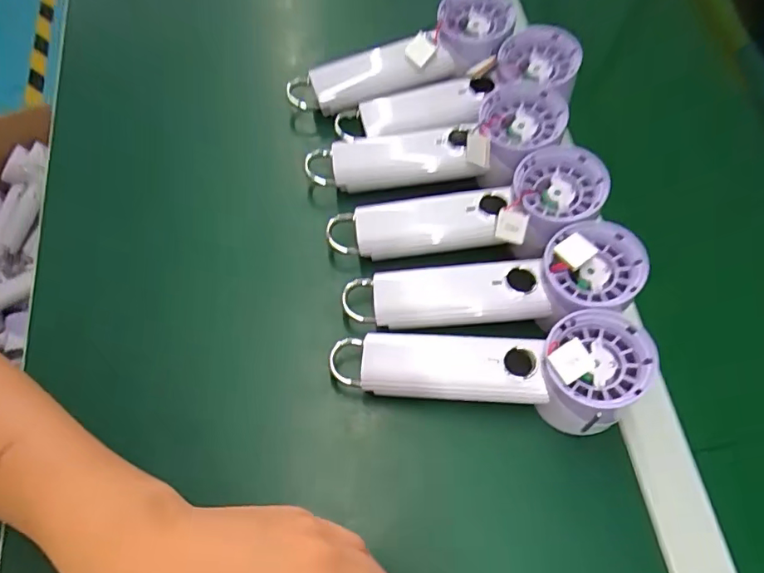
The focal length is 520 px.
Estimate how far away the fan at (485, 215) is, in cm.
37.4
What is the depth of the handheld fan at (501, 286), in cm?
35.1
